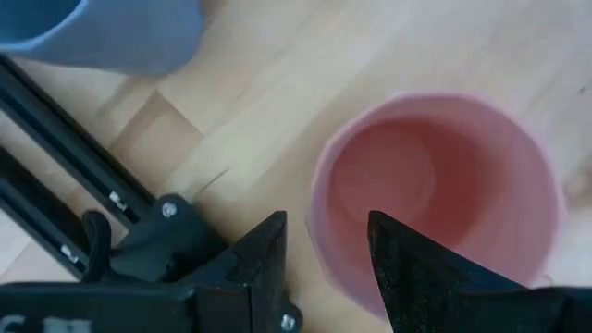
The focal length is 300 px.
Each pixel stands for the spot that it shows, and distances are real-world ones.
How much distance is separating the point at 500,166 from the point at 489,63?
9.5cm

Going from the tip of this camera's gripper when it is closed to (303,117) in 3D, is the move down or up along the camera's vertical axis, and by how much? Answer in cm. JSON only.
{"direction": "up", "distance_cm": 5.4}

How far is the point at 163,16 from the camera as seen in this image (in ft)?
0.487

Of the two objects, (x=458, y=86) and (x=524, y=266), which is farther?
(x=458, y=86)

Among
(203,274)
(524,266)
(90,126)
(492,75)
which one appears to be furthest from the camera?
(90,126)

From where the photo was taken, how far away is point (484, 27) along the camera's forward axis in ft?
0.600

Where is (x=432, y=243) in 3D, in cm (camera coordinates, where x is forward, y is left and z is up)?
(7.8, -3.5, -1.9)

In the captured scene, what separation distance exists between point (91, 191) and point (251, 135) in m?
0.112

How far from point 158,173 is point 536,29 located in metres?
0.261

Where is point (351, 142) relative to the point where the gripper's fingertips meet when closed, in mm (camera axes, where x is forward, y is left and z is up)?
(84, -24, 36)

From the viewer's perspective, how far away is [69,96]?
0.207 meters

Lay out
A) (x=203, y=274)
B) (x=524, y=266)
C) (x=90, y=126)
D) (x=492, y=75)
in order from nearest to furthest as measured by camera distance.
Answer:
(x=203, y=274), (x=524, y=266), (x=492, y=75), (x=90, y=126)

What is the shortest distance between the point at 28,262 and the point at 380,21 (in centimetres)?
30.6

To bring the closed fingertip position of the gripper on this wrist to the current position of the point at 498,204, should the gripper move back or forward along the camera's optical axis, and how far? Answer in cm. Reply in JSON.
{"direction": "forward", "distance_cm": 2.0}

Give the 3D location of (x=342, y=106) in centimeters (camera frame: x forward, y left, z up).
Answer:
(19.5, -2.9, 4.1)

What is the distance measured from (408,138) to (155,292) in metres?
0.181

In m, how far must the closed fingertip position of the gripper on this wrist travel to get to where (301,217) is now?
0.098

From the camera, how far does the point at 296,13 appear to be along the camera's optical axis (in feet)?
0.624

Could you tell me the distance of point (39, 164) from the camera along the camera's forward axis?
0.210 m

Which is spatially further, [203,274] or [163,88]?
[163,88]

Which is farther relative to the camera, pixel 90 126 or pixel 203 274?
pixel 90 126

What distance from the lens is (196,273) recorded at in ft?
0.203

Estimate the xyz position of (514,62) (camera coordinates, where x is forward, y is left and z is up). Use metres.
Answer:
(0.184, -0.134, 0.067)

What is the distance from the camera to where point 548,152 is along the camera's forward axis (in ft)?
0.619

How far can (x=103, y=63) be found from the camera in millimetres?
145

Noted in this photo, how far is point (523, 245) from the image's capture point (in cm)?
11.2

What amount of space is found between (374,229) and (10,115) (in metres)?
0.241
